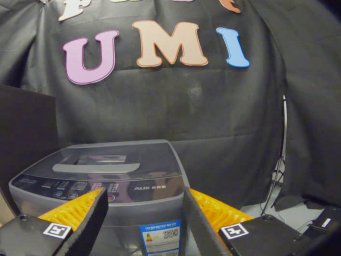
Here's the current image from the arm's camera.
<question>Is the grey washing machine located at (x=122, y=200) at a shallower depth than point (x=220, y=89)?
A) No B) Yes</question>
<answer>B)</answer>
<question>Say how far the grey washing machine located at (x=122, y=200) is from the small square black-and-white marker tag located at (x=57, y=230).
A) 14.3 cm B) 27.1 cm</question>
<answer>A)</answer>
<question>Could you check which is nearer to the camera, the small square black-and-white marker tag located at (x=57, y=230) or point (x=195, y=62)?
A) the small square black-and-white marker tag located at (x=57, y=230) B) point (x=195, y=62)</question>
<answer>A)</answer>
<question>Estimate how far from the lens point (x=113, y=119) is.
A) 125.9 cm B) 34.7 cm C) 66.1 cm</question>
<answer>C)</answer>
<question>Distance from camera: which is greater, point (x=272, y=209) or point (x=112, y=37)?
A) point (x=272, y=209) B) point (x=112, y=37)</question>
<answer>A)</answer>
